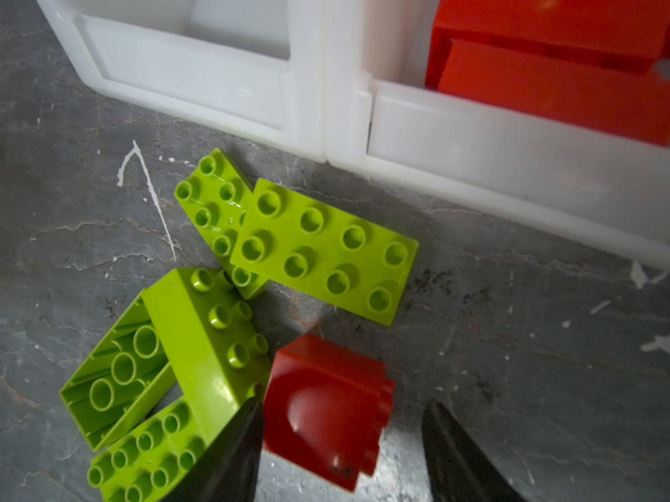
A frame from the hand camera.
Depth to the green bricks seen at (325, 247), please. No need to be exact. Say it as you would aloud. Ten centimetres
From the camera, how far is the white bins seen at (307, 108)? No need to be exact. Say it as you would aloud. Nine centimetres
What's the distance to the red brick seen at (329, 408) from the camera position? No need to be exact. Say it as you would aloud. Nine centimetres
